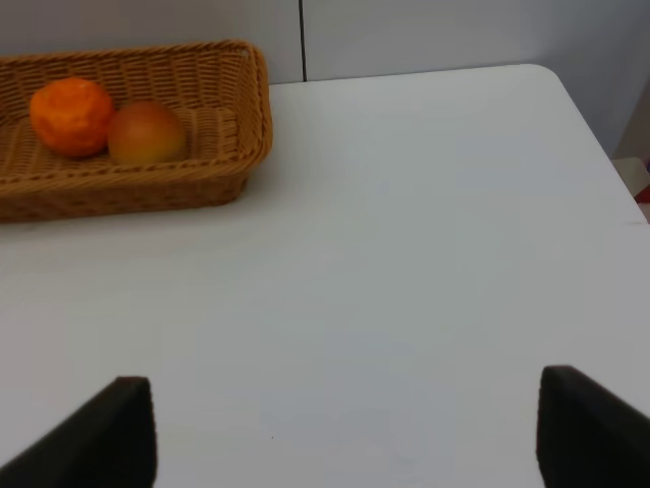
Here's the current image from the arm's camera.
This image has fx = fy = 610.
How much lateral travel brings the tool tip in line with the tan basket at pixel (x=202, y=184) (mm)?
106 to the left

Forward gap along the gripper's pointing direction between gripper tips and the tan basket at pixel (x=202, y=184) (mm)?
397

